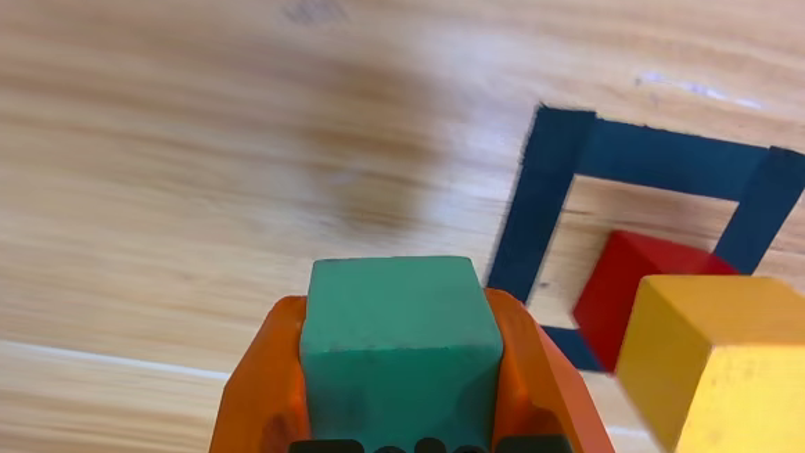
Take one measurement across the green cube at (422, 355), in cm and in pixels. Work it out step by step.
Actual span ≈ 4.2 cm
Opposite edges: (301, 358), (500, 354)
Apparent span = √((500 - 301)² + (358 - 354)²) = 199 px
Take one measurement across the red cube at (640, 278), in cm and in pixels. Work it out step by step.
Actual span ≈ 4.9 cm
Opposite edges: (577, 329), (684, 245)
Apparent span = √((684 - 577)² + (329 - 245)²) = 136 px
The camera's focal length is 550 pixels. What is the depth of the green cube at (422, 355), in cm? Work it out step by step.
Depth = focal length × actual span / apparent span = 550 × 4.2 / 199 = 11.6 cm
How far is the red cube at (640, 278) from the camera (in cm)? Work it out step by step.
Depth = focal length × actual span / apparent span = 550 × 4.9 / 136 = 19.8 cm
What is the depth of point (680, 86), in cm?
17.7
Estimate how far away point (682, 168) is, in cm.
18.9
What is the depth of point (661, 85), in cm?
17.6
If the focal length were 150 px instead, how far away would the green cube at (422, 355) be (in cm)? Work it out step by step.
Depth = focal length × actual span / apparent span = 150 × 4.2 / 199 = 3.2 cm
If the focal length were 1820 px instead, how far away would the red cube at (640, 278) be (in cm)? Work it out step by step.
Depth = focal length × actual span / apparent span = 1820 × 4.9 / 136 = 65.6 cm
